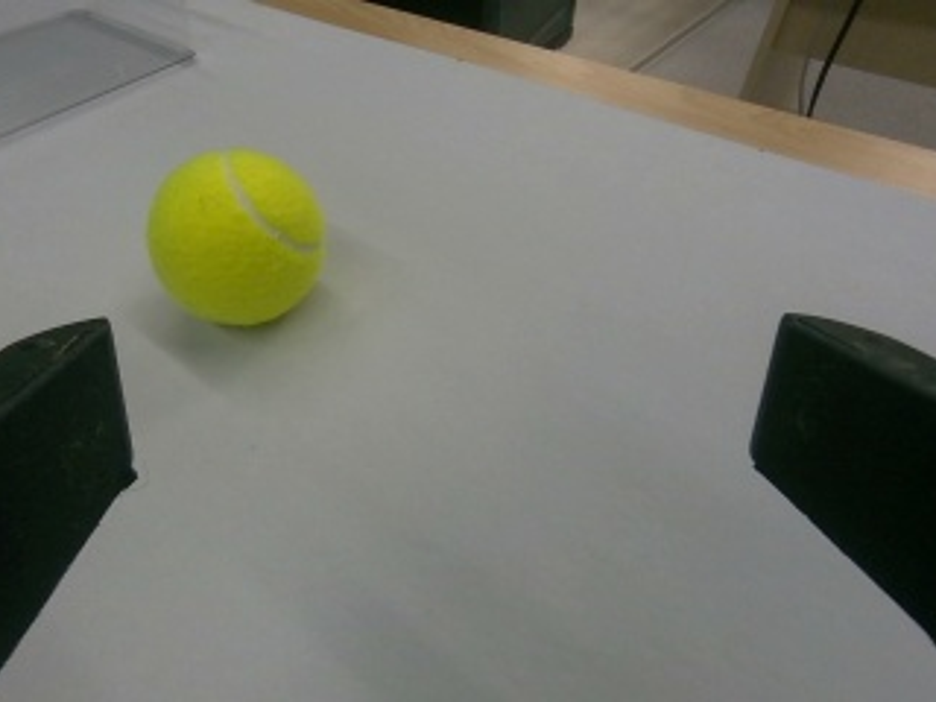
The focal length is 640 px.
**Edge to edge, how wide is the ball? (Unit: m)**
About 0.063 m.

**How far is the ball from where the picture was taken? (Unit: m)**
About 0.217 m.

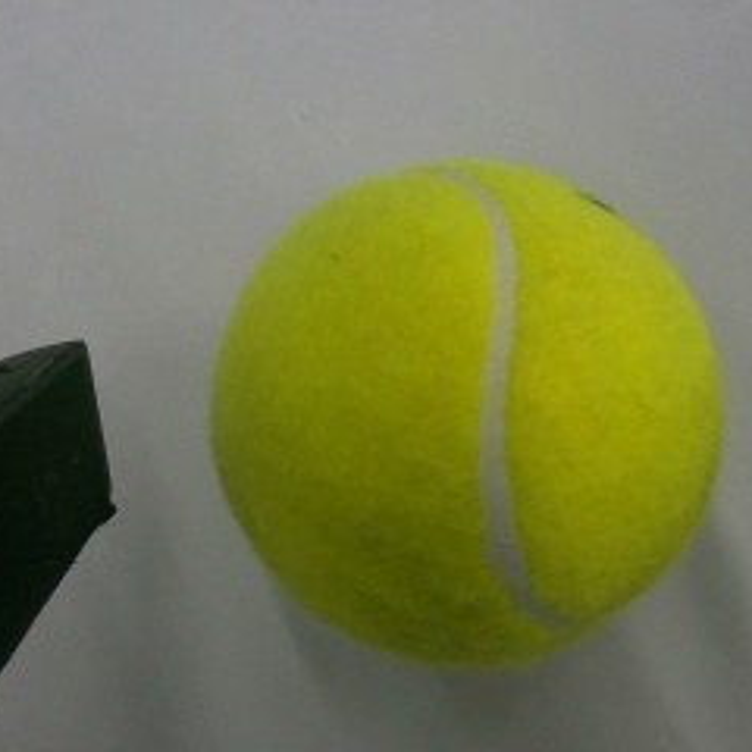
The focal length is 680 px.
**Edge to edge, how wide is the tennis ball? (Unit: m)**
About 0.058 m.

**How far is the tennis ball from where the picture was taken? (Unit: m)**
About 0.066 m.

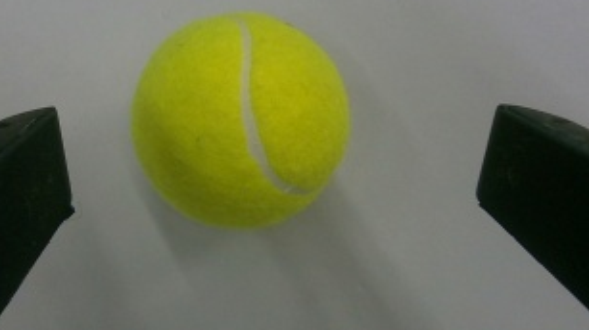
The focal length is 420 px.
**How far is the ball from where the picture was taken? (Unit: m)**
About 0.103 m.

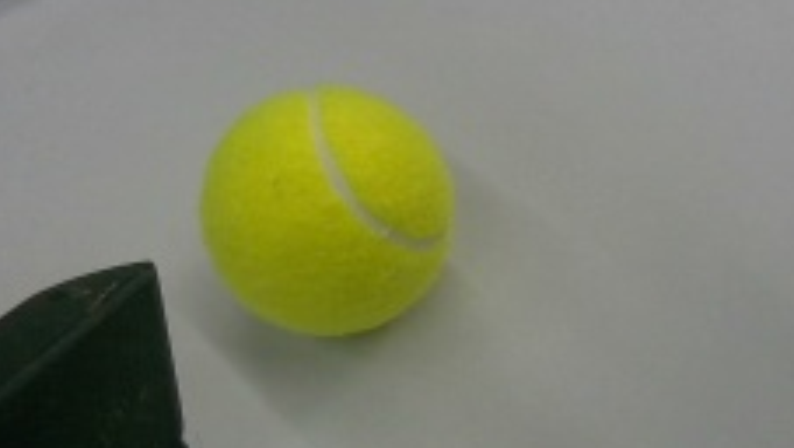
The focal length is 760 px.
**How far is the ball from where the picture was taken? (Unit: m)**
About 0.179 m.

